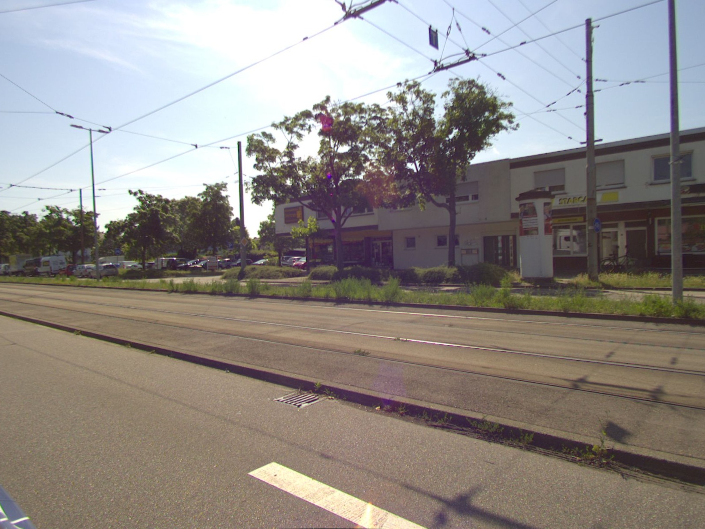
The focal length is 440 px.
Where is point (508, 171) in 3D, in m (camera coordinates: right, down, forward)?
(9.64, -5.62, 27.75)

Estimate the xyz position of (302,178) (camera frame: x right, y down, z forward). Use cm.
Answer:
(-300, -501, 2638)

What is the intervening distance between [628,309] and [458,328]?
3.63 m

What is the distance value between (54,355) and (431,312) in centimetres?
822

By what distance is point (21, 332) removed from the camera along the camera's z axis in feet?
33.8

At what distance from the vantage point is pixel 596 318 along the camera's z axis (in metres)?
9.35

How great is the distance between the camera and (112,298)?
63.3 feet

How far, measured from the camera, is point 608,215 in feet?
86.5

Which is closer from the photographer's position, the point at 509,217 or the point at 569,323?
the point at 569,323

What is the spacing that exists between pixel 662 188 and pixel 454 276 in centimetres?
1163

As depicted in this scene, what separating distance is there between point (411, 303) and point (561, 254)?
63.5 ft

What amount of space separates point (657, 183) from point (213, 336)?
24.0m

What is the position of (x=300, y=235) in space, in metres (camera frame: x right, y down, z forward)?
(-4.13, -2.22, 34.85)

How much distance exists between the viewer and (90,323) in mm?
11138

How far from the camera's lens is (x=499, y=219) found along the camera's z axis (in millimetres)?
28187

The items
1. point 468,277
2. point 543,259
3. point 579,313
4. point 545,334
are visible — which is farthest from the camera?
point 468,277

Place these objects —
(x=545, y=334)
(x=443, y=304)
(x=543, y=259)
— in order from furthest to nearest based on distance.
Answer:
(x=543, y=259)
(x=443, y=304)
(x=545, y=334)

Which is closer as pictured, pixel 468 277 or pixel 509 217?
pixel 468 277

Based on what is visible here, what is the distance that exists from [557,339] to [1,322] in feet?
47.8

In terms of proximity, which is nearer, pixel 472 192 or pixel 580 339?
pixel 580 339

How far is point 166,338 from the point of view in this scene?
337 inches

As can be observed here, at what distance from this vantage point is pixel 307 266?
137 feet

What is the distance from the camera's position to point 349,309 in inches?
501
